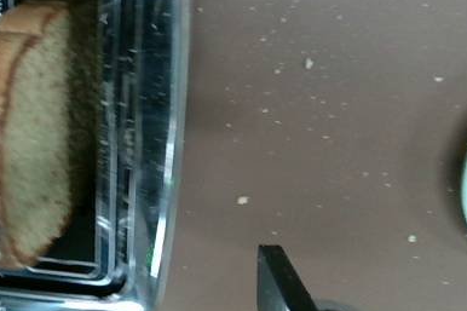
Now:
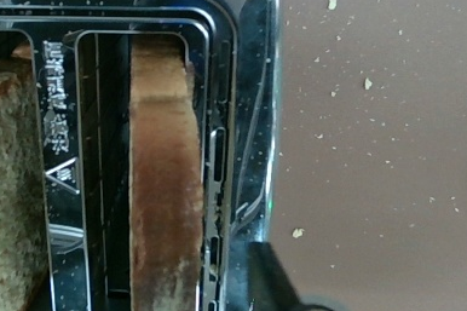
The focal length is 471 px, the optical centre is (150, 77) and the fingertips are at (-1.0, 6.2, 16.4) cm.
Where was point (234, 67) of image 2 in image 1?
[138, 19]
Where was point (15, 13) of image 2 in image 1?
out of view
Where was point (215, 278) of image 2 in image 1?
[129, 206]
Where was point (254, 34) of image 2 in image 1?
out of view
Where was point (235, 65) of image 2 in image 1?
[139, 18]
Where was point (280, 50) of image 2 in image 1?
[187, 9]
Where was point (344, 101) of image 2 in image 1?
[287, 78]
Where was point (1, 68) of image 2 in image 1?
out of view
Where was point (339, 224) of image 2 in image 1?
[280, 193]
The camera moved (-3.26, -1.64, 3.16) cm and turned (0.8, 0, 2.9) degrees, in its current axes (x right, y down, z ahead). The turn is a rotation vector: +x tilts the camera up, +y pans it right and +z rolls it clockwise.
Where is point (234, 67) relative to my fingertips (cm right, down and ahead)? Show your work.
In image 1: (138, 19)
Lens distortion: small
Corrected for the turn = (138, 19) rotated by (-0.8, 0, -2.9) degrees = (135, 26)
Shift in x = 135 - 234 = -99 px
Pixels from centre = 135 - 150 = -15 px
Depth = (focal length * move right - pixels from centre * move ahead) / shift = (471 * (-3.26) - (-15) * 3.16) / (-99) = (-1535.46 - (-47.4)) / (-99) = -1488.06 / (-99) = 15.0 cm
Right of the camera = (x - centre x) * depth / focal length = (234 - 150) * 15.0 / 471 = 2.7 cm
Down from the camera = (y - centre y) * depth / focal length = (67 - 77) * 15.0 / 471 = -0.3 cm
From the fingertips = (right, down, depth) - fingertips = (2.7, -0.3, 15.0) - (-1.0, 6.2, 16.4) = (3.7, -6.5, -1.4) cm
Would closing now pinch that exact spot? no
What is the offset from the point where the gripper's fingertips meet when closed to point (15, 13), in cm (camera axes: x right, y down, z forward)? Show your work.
In image 1: out of view, so can't triangulate
Estimated depth ~ 15.1 cm
Right of the camera = (x - centre x) * depth / focal length = (15 - 150) * 15.1 / 471 = -4.3 cm
Down from the camera = (y - centre y) * depth / focal length = (13 - 77) * 15.1 / 471 = -2.1 cm
From the fingertips = (right, down, depth) - fingertips = (-4.3, -2.1, 15.1) - (-1.0, 6.2, 16.4) = (-3.3, -8.3, -1.3) cm
Would closing now pinch that exact spot? no
